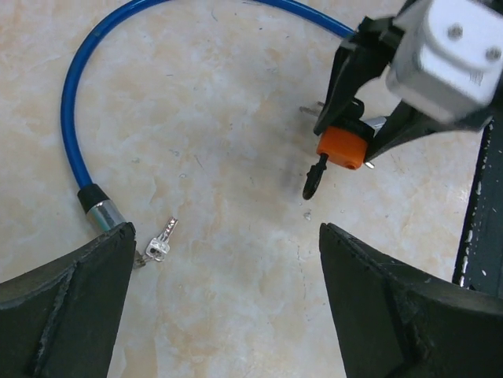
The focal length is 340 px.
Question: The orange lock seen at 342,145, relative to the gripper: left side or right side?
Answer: right

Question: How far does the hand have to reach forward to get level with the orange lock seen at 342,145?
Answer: ~14.5 cm

